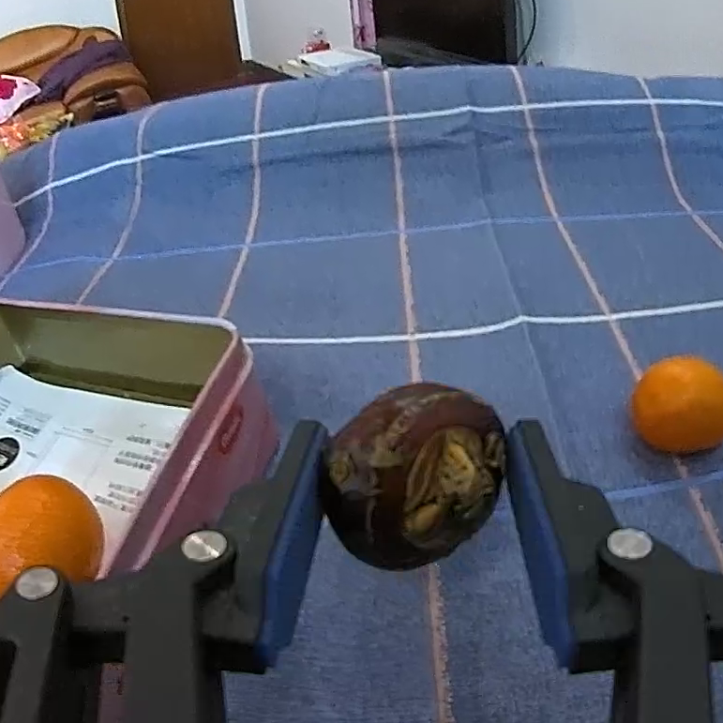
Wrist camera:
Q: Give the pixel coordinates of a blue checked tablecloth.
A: column 528, row 213
